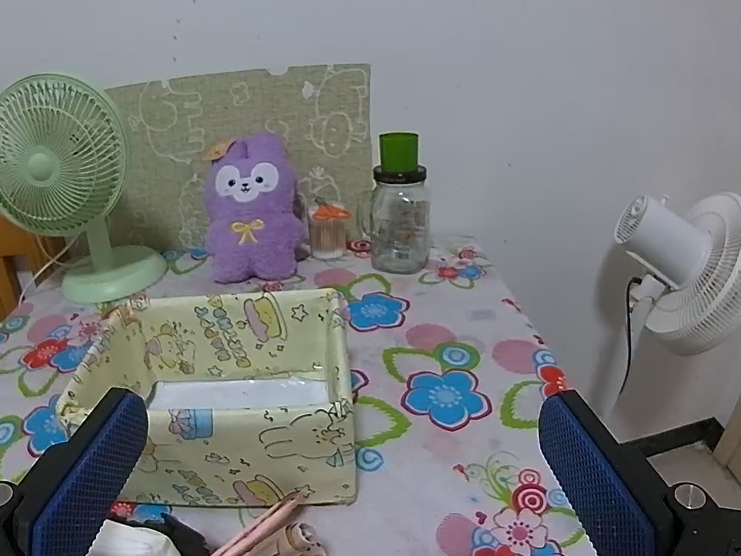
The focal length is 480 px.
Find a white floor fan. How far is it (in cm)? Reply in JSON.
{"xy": [706, 260], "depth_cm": 58.5}
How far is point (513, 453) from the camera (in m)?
0.33
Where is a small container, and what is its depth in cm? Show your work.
Location: (398, 198)
Endpoints: (399, 132), (399, 273)
Apparent size = 273 − 132 = 141 px
Physical size ≈ 18.9 cm
Distance from the camera = focal length × physical size / apparent size = 480 × 18.9 / 141 = 64.3 cm
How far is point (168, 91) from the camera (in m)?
0.68
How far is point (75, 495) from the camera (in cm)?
7.0
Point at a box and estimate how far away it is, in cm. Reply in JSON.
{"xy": [283, 340], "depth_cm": 40.8}
